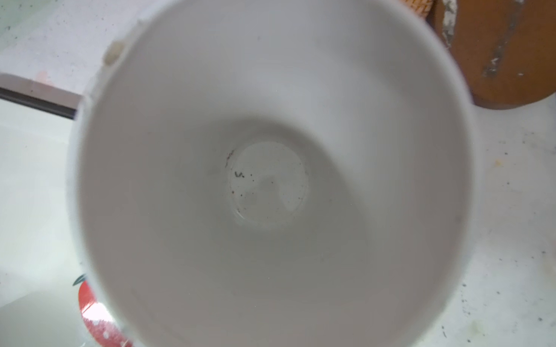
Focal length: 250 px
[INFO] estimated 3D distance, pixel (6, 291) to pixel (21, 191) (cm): 6.5
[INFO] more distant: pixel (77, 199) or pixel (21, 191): pixel (21, 191)
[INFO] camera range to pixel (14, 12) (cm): 17.7
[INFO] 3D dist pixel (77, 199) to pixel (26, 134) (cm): 19.0
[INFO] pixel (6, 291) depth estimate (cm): 16.6
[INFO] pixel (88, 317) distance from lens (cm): 17.0
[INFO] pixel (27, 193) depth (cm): 17.0
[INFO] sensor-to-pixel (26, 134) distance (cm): 17.0
